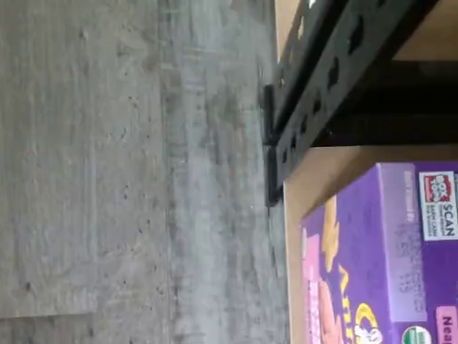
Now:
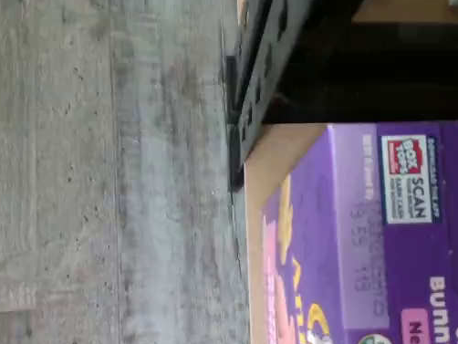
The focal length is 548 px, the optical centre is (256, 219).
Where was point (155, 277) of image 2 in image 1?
[201, 283]
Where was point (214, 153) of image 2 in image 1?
[253, 172]
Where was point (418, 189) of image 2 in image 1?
[448, 213]
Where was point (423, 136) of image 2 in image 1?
[451, 172]
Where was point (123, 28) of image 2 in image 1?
[171, 60]
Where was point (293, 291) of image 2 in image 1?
[340, 294]
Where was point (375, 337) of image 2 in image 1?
[416, 328]
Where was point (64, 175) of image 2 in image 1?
[120, 192]
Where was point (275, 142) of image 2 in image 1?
[311, 163]
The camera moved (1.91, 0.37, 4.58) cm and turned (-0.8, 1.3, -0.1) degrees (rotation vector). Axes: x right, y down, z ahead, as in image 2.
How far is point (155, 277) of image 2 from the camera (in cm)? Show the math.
Same point in image 1: (201, 283)
Lens distortion: small
Without the rotation = (201, 283) rotated by (0.8, -1.3, 0.1) degrees = (188, 275)
Parallax in x = 188 - 155 = 33 px
Pixels from centre = 188 - 256 = -68 px
Depth = (focal length * move right - pixels from centre * move ahead) / parallax = (548 * 1.91 - (-68) * 4.58) / 33 = (1046.68 - (-311.44)) / 33 = 1358.12 / 33 = 41.2 cm
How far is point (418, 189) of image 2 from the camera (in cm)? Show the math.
Same point in image 1: (448, 213)
Lens distortion: small
Without the rotation = (448, 213) rotated by (0.8, -1.3, 0.1) degrees = (434, 206)
Parallax in y = 206 - 189 = 17 px
Pixels from centre = 206 - 219 = -13 px
Depth = (focal length * move down - pixels from centre * move ahead) / parallax = (548 * 0.37 - (-13) * 4.58) / 17 = (202.76 - (-59.54)) / 17 = 262.3 / 17 = 15.4 cm
